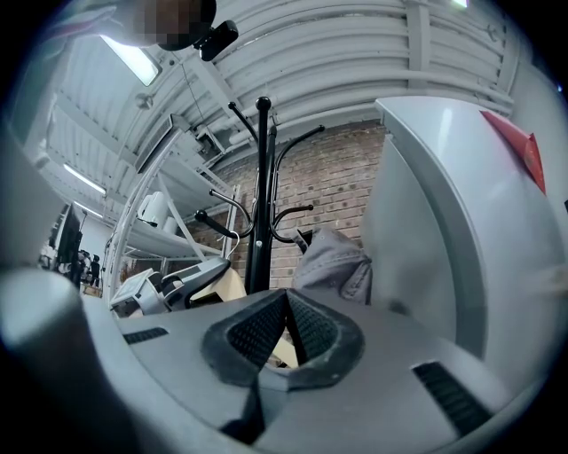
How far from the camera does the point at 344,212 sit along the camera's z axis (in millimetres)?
737

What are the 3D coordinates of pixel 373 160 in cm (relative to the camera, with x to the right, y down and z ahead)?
(61.3, -45.3, 78.1)

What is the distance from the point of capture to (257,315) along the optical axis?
0.228 feet

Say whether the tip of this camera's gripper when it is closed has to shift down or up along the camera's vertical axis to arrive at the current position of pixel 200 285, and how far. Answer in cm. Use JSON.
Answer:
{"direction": "down", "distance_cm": 3.1}

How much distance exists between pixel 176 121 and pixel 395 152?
1848 millimetres

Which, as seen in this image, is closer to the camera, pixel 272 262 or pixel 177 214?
pixel 177 214

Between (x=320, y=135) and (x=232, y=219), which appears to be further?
(x=320, y=135)

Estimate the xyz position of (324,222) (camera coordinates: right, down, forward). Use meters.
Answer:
(0.230, -0.017, 0.764)

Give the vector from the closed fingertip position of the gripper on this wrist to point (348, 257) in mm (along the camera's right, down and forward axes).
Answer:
(87, -12, 51)

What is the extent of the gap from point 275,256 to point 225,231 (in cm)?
58.5

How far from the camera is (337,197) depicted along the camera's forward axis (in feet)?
2.583

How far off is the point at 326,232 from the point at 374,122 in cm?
138.5

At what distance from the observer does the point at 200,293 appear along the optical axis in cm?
18.0

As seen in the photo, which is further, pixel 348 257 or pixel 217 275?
pixel 217 275

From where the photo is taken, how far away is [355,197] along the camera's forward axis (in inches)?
29.27

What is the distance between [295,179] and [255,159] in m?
0.614

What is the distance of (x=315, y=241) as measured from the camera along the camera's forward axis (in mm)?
189

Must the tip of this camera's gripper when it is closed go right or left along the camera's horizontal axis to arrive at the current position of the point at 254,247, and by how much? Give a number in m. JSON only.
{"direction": "left", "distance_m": 0.055}

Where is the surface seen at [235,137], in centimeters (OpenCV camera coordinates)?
(-47.4, -83.9, 111.4)

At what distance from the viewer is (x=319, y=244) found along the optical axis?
0.179m

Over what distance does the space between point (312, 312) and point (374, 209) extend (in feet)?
1.391

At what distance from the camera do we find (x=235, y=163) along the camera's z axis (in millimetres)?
1409

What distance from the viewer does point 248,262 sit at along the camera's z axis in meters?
0.266

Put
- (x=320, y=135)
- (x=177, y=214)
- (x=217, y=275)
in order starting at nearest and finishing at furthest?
(x=217, y=275) → (x=177, y=214) → (x=320, y=135)

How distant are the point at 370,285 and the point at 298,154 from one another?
113.5cm

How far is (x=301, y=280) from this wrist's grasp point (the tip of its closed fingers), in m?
0.066

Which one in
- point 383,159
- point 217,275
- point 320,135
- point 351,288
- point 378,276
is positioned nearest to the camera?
point 351,288
